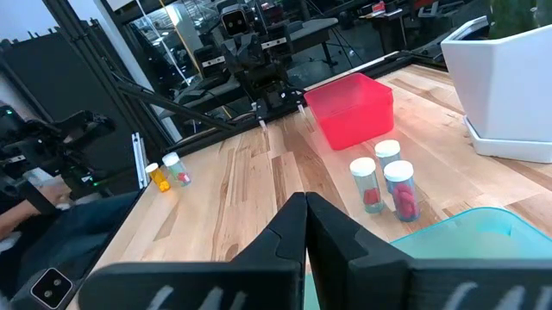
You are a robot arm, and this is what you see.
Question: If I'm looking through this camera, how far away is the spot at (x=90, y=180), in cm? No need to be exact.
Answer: The camera is 80 cm from the spot at (x=90, y=180).

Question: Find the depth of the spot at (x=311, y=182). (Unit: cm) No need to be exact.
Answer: Roughly 42 cm from the viewpoint.

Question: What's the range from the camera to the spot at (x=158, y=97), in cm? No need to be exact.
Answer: 71 cm, roughly.

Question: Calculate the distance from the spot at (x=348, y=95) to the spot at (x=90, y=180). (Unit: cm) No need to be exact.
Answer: About 74 cm, straight-line.

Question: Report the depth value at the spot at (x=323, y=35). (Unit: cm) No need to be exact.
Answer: 104 cm or so.

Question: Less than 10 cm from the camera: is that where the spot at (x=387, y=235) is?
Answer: nope

